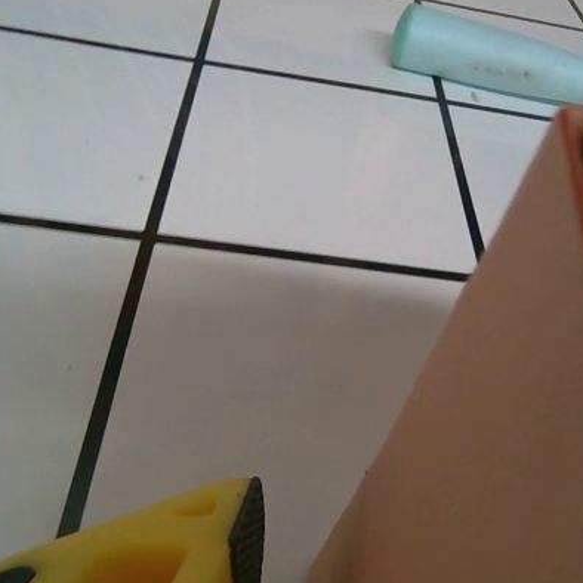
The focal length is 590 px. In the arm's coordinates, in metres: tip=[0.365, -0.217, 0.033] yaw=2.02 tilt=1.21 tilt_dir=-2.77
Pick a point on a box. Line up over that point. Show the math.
Box: at (555, 453)
Going straight down, the gripper lands at: (294, 563)
Offset right in the picture ~ 0.009 m
Offset up in the picture ~ -0.016 m (as if seen from straight overhead; perspective puts the point's pixel above the landing spot)
Picture right, in the arm's axes = (cos(yaw), sin(yaw)) = (cos(2.02), sin(2.02)) = (-0.434, 0.901)
Picture up, in the arm's axes = (-sin(yaw), cos(yaw)) = (-0.901, -0.434)
Move = offset right * picture right + offset up * picture up = 0.009 * (-0.434, 0.901) + (-0.016) * (-0.901, -0.434) = (0.011, 0.015) m
Target = tip + move = (0.365, -0.217) + (0.011, 0.015) = (0.376, -0.202) m
Length of the move = sqrt(0.011**2 + 0.015**2) = 0.019 m
Lined up before moving (within 0.02 m)? 0.019 < 0.02, so yes
